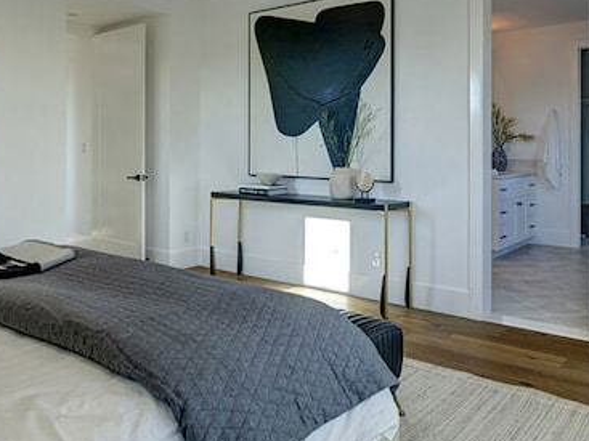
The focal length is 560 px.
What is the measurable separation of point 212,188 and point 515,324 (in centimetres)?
304

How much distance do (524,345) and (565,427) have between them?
40.4 inches

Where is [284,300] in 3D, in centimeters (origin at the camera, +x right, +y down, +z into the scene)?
(-3, 25, 186)

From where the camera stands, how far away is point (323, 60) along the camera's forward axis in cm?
446

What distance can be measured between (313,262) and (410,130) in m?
1.40

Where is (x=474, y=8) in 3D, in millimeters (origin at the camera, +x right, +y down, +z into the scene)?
(1213, -1429, 3646)

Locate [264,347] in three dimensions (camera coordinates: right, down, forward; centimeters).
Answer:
(-8, 33, 152)

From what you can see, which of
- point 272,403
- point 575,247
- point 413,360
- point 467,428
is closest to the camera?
point 272,403

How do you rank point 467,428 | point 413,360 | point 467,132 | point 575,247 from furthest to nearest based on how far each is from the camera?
point 575,247 > point 467,132 > point 413,360 > point 467,428

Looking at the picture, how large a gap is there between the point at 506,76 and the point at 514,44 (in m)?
0.41

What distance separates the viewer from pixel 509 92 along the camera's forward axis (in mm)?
6980

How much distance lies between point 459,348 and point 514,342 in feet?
1.23

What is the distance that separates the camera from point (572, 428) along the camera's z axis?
235 cm

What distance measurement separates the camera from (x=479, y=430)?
2355 millimetres

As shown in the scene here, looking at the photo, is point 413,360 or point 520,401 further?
point 413,360

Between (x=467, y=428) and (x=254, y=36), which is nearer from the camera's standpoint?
(x=467, y=428)

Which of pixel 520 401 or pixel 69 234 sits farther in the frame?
pixel 69 234

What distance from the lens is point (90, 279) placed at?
86.5 inches

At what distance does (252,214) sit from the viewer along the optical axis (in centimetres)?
516

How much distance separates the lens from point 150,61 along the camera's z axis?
546 centimetres

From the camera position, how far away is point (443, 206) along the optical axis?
3953 millimetres

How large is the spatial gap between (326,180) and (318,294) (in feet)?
2.99

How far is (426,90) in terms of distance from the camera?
3947mm
